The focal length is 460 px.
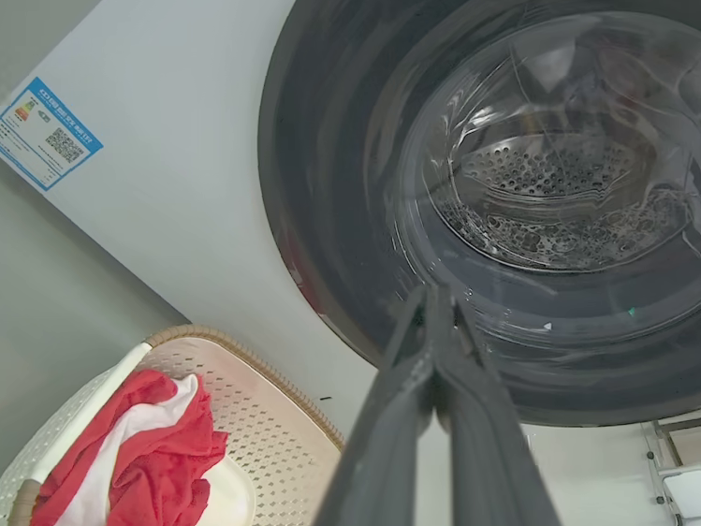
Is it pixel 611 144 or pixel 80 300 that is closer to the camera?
pixel 611 144

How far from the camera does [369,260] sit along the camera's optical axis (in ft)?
1.368

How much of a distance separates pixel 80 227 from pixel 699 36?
0.590 m

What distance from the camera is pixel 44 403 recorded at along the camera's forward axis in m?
0.460

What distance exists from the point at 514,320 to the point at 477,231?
102mm

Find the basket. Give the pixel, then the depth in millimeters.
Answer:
(272, 450), 544 millimeters

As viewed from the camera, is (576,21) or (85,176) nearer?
(576,21)

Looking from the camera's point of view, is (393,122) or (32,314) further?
(32,314)

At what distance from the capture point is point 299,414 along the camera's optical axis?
0.503 metres

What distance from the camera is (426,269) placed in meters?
0.427

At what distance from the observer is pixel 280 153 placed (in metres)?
0.375

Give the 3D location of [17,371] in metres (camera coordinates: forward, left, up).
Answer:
(0.455, 0.297, -0.098)

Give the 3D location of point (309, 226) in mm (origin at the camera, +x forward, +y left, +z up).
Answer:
(408, 33, 31)

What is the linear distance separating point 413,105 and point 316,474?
16.34 inches

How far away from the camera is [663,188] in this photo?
351 millimetres

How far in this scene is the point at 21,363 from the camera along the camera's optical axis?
0.460 meters

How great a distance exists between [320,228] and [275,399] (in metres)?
0.203

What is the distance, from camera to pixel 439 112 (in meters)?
0.353
